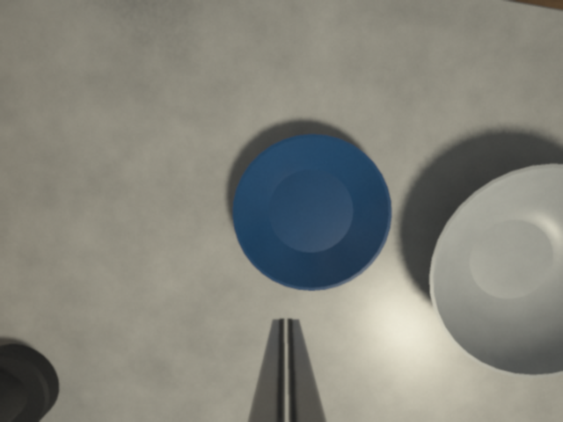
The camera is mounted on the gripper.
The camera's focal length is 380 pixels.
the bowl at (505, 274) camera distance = 14.6 in
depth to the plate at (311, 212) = 14.5 in
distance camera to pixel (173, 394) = 16.1 in
